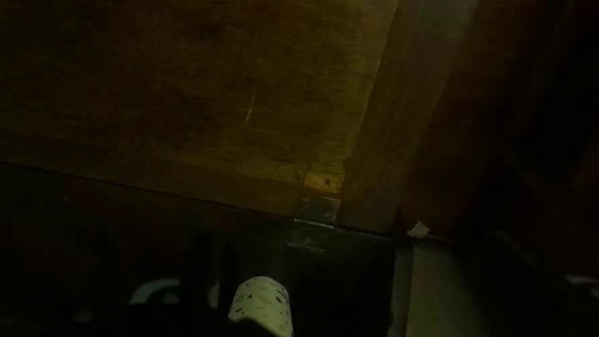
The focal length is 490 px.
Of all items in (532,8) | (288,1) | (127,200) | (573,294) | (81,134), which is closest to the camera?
(573,294)

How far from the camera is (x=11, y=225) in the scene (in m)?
0.504

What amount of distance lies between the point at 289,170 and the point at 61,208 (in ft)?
0.795

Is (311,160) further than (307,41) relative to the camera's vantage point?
Yes

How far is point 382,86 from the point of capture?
0.441 meters

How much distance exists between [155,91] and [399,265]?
29.1cm

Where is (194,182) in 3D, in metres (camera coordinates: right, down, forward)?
(-0.105, 0.014, 0.482)

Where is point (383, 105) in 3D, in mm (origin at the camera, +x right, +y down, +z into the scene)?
(74, -56, 448)

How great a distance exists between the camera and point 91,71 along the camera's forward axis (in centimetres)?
43.3

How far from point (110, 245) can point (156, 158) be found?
0.122 m

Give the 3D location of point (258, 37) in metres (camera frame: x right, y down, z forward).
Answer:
(-0.036, -0.112, 0.422)

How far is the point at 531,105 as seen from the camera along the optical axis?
4.052 feet

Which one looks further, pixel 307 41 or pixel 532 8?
pixel 532 8

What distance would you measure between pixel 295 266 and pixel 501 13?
92.3 centimetres

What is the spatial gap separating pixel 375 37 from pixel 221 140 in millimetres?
165

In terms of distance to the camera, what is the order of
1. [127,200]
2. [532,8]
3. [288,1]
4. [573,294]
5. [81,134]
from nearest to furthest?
[573,294]
[288,1]
[81,134]
[127,200]
[532,8]

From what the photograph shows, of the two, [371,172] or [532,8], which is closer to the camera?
[371,172]

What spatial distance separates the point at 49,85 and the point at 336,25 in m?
0.264

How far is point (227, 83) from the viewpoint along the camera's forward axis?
0.439 meters

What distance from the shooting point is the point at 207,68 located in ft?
1.420

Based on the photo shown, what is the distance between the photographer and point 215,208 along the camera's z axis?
49.6 cm

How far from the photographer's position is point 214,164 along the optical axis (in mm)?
473

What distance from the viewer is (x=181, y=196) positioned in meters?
0.490
